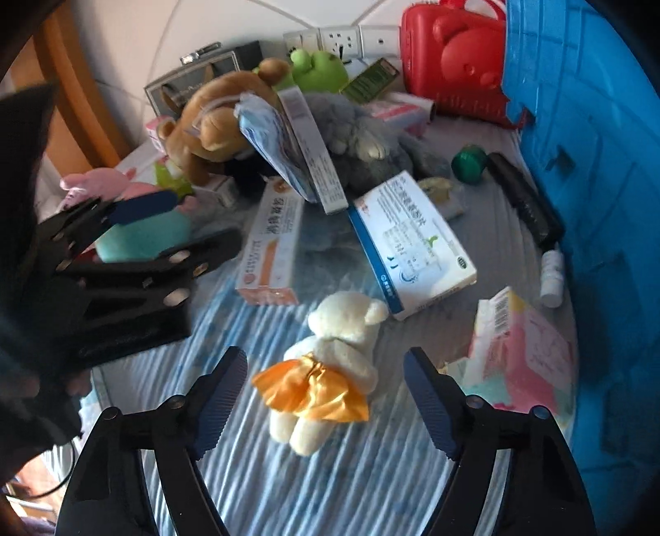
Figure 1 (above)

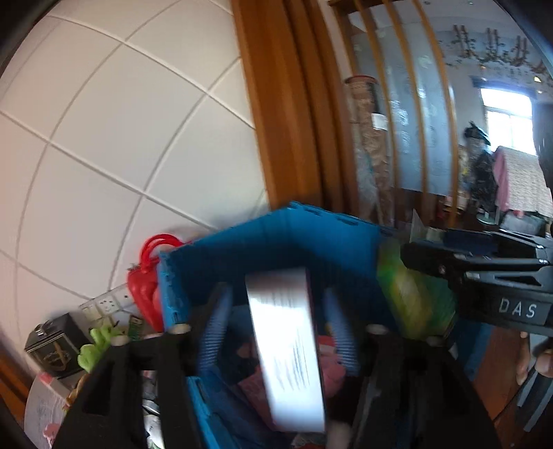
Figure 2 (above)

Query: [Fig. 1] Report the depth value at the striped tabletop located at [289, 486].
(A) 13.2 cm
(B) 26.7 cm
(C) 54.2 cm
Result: (A)
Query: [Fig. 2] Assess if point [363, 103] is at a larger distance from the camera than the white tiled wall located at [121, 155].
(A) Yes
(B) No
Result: (A)
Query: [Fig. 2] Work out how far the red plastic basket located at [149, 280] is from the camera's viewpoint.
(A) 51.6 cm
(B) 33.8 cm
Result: (A)
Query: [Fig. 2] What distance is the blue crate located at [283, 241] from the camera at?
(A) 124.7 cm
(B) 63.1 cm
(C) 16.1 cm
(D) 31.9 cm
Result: (B)
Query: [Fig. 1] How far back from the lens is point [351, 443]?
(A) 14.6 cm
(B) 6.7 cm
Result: (A)
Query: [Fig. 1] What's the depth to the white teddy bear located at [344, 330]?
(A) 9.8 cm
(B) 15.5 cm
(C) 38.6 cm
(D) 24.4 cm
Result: (B)
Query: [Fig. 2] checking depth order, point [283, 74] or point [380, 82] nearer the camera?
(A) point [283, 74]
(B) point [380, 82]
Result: (A)
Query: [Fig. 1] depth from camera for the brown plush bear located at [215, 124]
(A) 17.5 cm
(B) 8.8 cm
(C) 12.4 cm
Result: (A)
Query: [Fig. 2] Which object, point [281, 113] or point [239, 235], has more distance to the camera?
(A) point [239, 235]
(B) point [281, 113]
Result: (B)
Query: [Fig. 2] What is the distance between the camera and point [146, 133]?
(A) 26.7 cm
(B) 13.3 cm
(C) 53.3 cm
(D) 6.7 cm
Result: (C)
